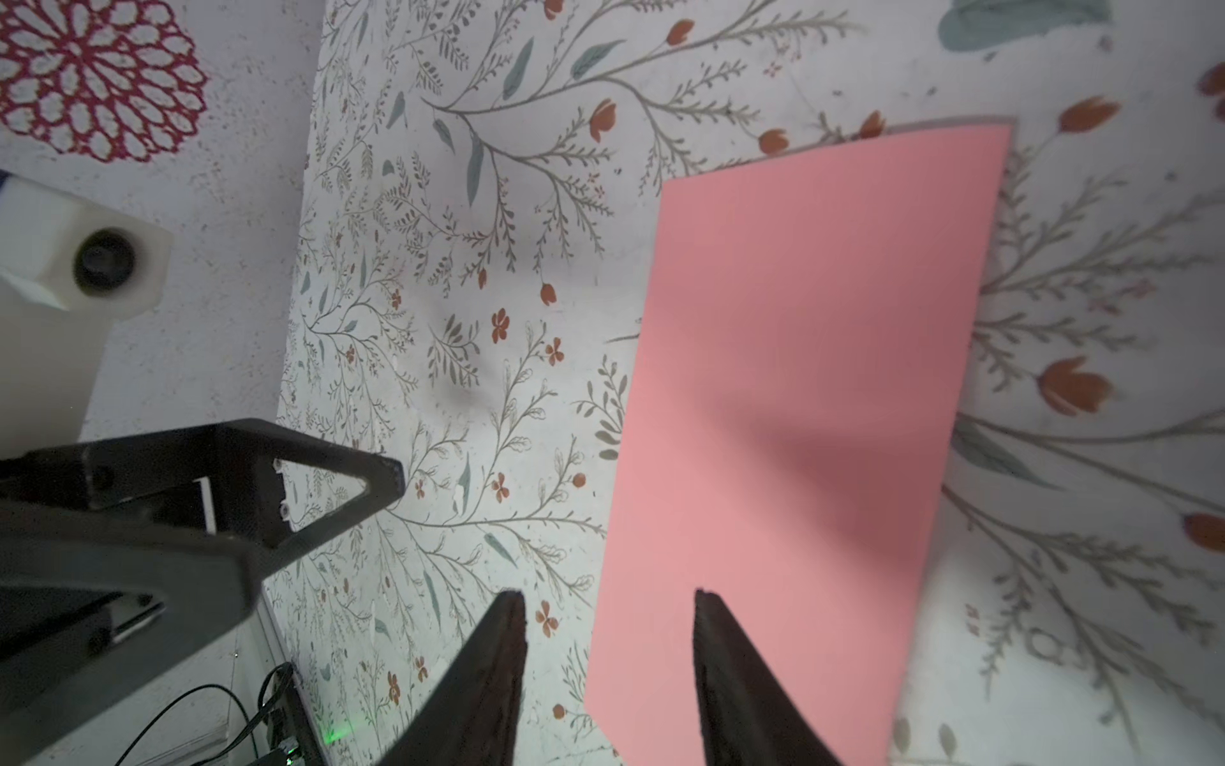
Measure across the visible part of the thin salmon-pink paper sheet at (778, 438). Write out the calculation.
Actual span ≈ 9.9 cm
Edges: (627, 414), (944, 465)
Apparent span = √((944 − 627)² + (465 − 414)²) = 321 px
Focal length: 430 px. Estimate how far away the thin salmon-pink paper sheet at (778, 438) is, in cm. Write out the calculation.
Distance from the camera = focal length × actual span ÷ apparent span = 430 × 9.9 ÷ 321 = 13.3 cm
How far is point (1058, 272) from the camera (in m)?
0.095
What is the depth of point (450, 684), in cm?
6.7
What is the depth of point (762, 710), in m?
0.062
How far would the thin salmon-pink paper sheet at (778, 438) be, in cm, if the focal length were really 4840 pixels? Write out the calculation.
Distance from the camera = focal length × actual span ÷ apparent span = 4840 × 9.9 ÷ 321 = 149.3 cm
